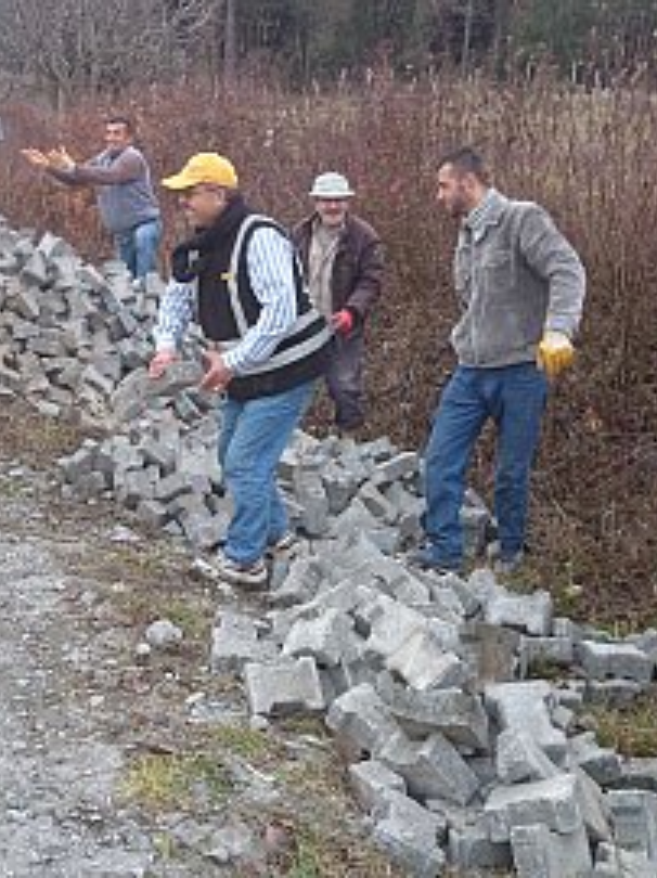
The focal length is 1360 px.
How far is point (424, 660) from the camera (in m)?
3.982
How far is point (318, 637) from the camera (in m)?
4.348
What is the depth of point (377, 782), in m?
3.654
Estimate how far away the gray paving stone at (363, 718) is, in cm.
391.6
